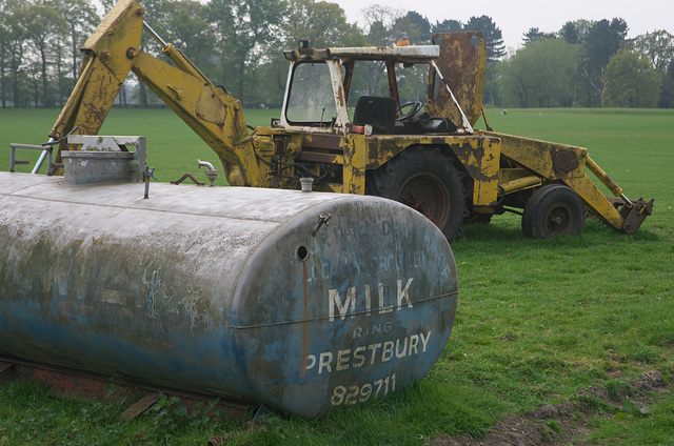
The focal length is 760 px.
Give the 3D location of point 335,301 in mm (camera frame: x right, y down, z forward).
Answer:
(-9, 432, 4199)

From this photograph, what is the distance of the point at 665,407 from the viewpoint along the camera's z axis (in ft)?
16.5

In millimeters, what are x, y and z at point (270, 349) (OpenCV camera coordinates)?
(-341, 648, 3891)

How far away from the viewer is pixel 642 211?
39.1 feet

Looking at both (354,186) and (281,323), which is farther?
(354,186)

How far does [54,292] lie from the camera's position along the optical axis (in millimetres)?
4430

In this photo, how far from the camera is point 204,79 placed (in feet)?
33.4

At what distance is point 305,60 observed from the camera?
10688 millimetres

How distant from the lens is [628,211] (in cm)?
1203

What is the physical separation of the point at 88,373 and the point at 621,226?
30.9ft

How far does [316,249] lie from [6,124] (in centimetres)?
4750

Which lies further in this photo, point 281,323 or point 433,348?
point 433,348

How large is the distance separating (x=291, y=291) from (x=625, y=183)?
60.3 ft

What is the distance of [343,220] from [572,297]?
446cm

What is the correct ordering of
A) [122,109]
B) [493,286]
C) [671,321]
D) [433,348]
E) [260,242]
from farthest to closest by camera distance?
[122,109]
[493,286]
[671,321]
[433,348]
[260,242]

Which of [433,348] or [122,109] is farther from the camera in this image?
[122,109]

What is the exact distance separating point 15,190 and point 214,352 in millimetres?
2306

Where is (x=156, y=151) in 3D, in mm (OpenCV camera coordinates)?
(-7362, -2898, 31078)

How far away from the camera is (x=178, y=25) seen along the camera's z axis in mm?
79062

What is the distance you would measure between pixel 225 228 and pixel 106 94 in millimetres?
5628

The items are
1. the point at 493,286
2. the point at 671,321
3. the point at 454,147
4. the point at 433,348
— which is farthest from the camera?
the point at 454,147

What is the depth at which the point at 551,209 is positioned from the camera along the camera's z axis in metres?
11.3

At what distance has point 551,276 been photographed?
8.95m
